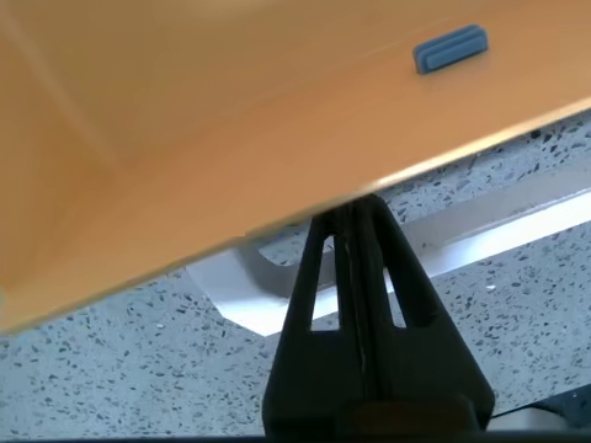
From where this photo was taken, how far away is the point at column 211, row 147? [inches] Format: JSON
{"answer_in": 4.5}

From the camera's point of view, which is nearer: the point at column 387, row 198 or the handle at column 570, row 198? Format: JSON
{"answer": "handle at column 570, row 198"}

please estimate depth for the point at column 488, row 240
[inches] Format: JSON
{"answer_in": 4.4}

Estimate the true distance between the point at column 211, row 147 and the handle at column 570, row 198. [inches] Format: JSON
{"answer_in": 4.0}

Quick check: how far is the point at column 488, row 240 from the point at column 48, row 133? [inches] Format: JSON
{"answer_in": 5.1}

